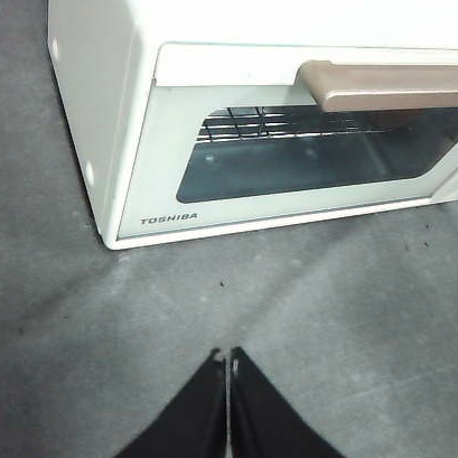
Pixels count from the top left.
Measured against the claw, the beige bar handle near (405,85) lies right.
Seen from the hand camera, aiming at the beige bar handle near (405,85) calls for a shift up.
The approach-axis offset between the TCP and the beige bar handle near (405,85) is 16.3 centimetres.
